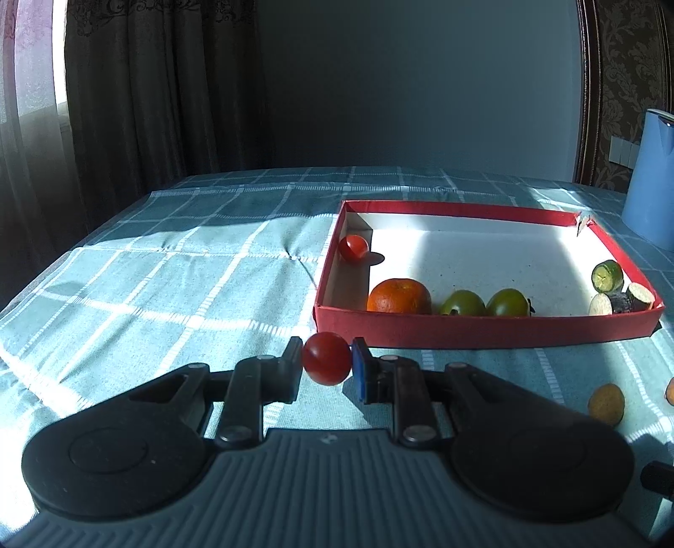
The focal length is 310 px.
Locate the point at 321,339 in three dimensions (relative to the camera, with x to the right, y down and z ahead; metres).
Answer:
(-0.003, 0.032, 0.139)

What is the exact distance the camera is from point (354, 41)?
3.124 ft

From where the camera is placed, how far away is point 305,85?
1110 millimetres

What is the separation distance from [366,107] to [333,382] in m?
1.155

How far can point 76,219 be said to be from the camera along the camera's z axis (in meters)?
0.596

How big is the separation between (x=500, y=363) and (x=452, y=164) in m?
1.043

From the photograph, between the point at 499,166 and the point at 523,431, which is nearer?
the point at 523,431

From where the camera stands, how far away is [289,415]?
166mm

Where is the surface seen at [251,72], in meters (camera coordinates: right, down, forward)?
(-0.326, -0.819, 1.107)

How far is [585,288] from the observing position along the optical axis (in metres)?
0.238

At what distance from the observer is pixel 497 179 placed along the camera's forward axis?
0.550 metres

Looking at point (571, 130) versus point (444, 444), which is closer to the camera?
point (444, 444)

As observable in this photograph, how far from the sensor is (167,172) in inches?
31.99

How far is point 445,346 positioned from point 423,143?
104.4 cm

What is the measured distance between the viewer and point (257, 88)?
1.150 m

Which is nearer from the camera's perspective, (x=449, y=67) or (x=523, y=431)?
(x=523, y=431)

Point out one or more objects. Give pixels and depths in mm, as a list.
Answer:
- cherry tomato (327, 357): 133 mm
- red box (485, 333): 188 mm

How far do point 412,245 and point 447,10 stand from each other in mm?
1038
